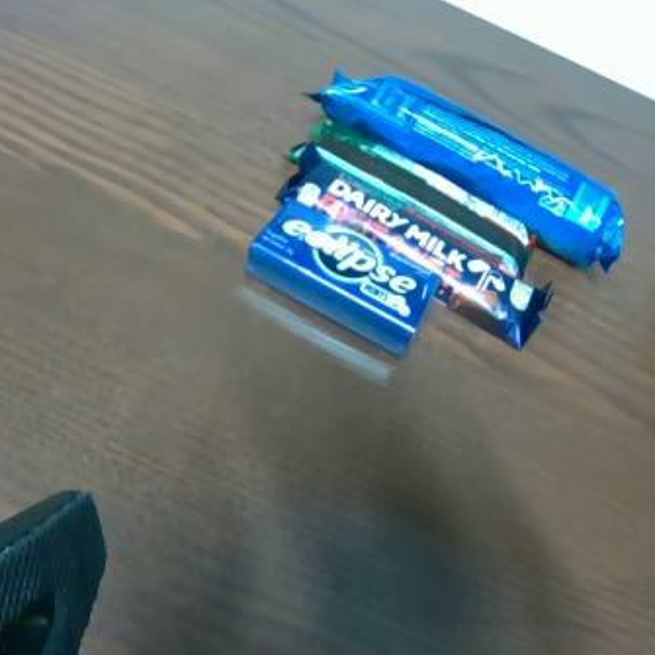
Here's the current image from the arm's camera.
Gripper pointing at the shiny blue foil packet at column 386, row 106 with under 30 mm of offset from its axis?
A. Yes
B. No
A.
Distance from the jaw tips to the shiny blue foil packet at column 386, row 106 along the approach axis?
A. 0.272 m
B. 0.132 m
A.
